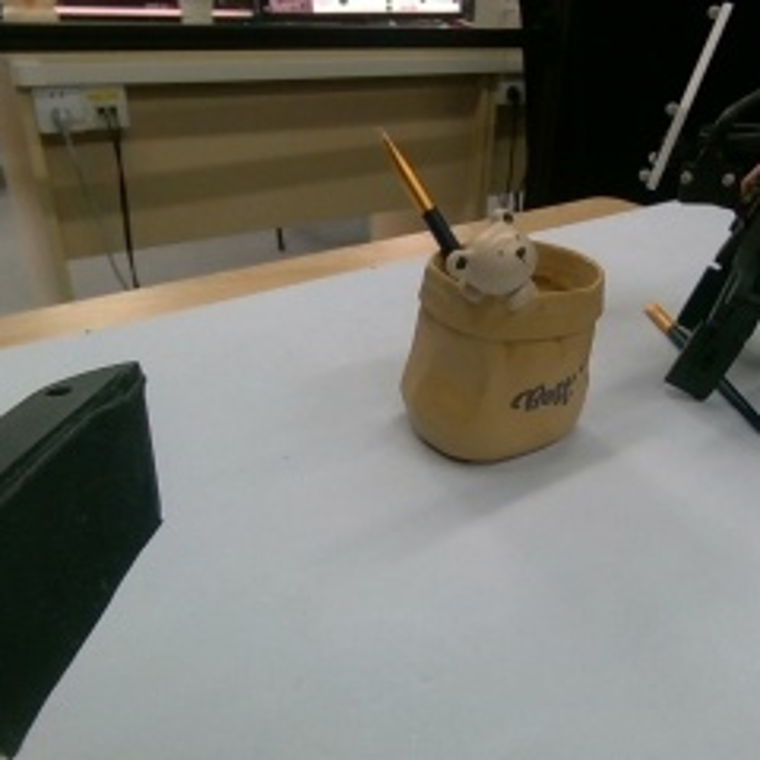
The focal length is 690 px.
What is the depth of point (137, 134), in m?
1.463
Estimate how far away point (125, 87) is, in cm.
141.1
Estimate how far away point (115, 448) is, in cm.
8.5
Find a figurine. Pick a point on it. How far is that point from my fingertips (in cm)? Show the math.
Where the fingertips would meet: pixel (482, 392), depth ≈ 11.2 cm
Figurine: pixel (492, 264), depth ≈ 24.9 cm
Ahead = object depth - fingertip depth = 24.9 - 11.2 = 13.7 cm
Right of the fingertips ≈ 1.6 cm
Down from the fingertips ≈ -4.4 cm
Total distance = √(ahead² + right² + down²) = √(13.7² + 1.6² + (-4.4)²) = 14.5 cm
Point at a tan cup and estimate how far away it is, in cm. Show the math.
Pixel: (498, 359)
Edges: (416, 337), (588, 365)
Size in pixels = √((588 - 416)² + (365 - 337)²) = 174 px
True size ≈ 7.5 cm
Depth = focal length · true size / size in pixels = 690 · 7.5 / 174 = 29.7 cm
